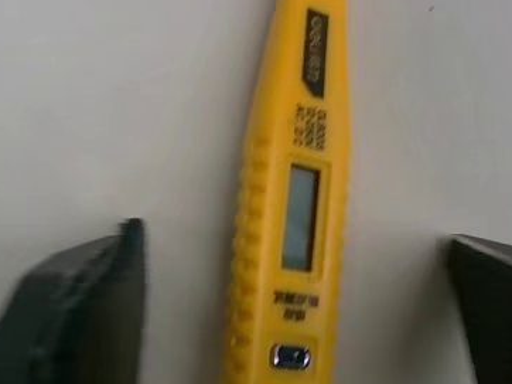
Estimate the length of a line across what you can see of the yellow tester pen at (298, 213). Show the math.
True size ≈ 1.8 cm
Endpoints: (239, 208), (344, 217)
Size in the image = √((344 − 239)² + (217 − 208)²) = 105 px
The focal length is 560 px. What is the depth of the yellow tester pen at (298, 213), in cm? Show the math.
Distance from the camera = focal length × true size ÷ size in the image = 560 × 1.8 ÷ 105 = 9.6 cm
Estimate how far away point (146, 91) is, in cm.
10.0
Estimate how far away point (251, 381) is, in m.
0.086
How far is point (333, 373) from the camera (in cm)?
9.5
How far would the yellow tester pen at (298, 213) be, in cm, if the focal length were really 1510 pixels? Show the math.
Distance from the camera = focal length × true size ÷ size in the image = 1510 × 1.8 ÷ 105 = 25.9 cm
